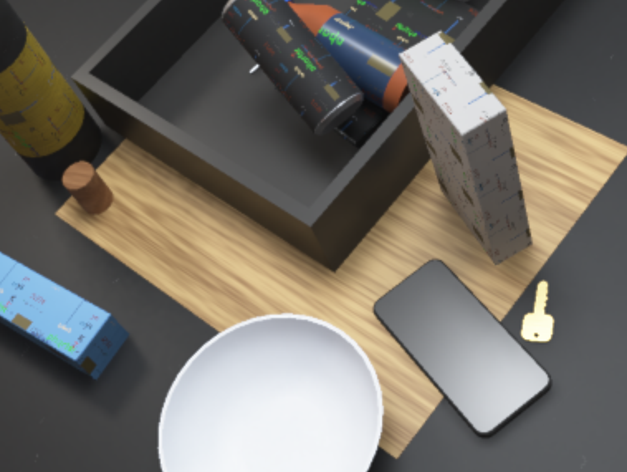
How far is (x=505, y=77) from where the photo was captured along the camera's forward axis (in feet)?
3.099

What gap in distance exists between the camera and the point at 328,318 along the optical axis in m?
0.869

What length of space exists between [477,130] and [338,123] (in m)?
0.226

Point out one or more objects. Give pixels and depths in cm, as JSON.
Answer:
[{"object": "key", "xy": [538, 318], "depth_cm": 81.7}, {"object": "can", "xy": [291, 57], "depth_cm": 88.3}, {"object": "box", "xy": [32, 305], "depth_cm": 90.6}]

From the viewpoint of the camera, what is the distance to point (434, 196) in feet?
2.955

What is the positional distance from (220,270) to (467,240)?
21.1 centimetres

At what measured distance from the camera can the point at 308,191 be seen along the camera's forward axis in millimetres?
934

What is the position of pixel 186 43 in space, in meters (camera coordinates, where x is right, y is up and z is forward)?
(-0.125, 0.188, 1.054)

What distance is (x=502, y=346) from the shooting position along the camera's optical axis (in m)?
0.807

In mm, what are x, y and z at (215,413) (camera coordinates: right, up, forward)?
(-75, -137, 839)

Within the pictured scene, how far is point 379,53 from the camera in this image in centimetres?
90.3

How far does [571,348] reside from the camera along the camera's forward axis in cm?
80.1

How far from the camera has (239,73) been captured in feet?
3.366
